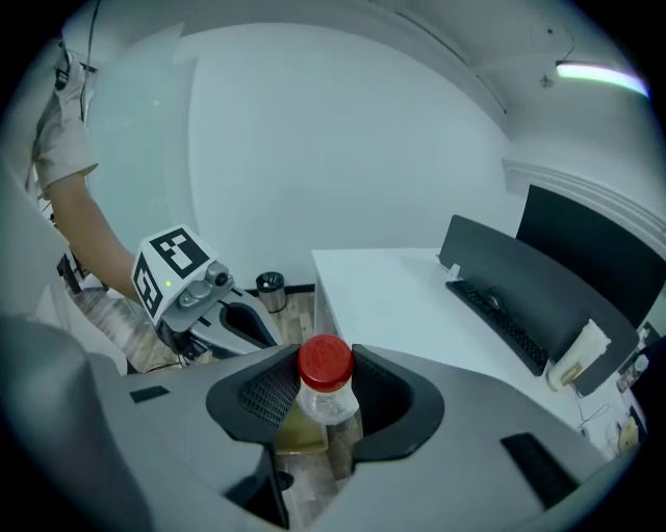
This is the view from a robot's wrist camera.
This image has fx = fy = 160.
Q: Could you figure out which of the surface at (x=329, y=234) and the cap @ (x=326, y=362) is farther away?
A: surface at (x=329, y=234)
Q: Give an estimate of the distance between the surface at (x=346, y=310) and the cap @ (x=326, y=362). I need it in centimeters.
A: 32.4
Q: Find the depth of the surface at (x=289, y=238). I need it in centimeters.
A: 130.3
Q: What's the camera's distance to the surface at (x=433, y=374)? I need it in centimeters.
A: 5.6
Q: What depth would a depth sensor at the camera report for the surface at (x=374, y=331)? I need it in centimeters.
A: 34.9
Q: What's the distance from my viewpoint to the surface at (x=339, y=188)? I need it in centimeters.
A: 120.5
